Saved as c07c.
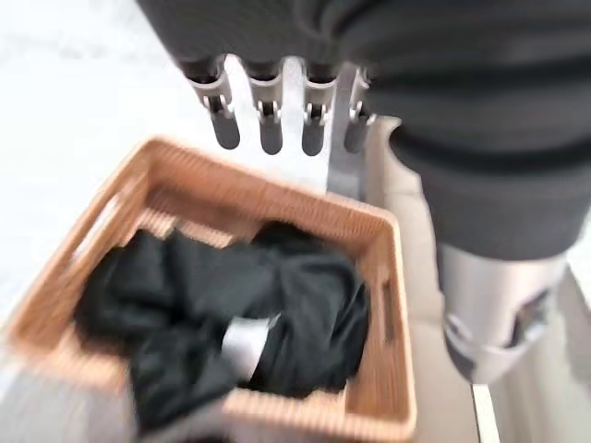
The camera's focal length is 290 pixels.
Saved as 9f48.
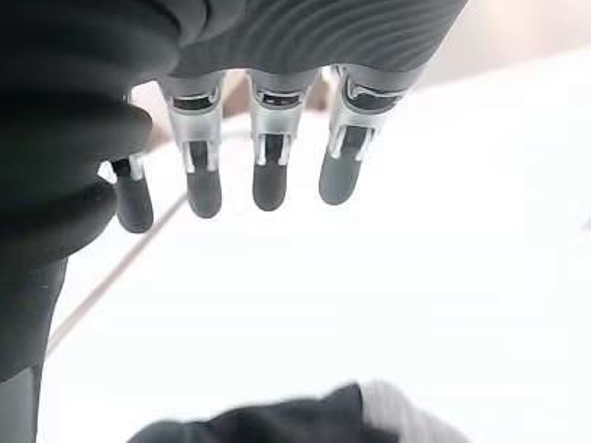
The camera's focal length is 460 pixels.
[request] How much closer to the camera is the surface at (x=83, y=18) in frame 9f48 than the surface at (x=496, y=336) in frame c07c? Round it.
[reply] 7 cm
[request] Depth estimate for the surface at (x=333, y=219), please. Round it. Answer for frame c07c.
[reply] 44 cm
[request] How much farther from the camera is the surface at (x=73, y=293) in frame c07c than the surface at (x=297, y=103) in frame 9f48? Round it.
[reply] 16 cm
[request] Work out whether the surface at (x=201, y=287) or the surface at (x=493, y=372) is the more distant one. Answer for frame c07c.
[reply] the surface at (x=201, y=287)
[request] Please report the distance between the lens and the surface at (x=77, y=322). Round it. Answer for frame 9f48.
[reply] 66 cm
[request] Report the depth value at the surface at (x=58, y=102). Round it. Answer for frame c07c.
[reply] 65 cm
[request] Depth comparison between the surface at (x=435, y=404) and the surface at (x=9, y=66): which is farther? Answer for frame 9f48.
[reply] the surface at (x=435, y=404)
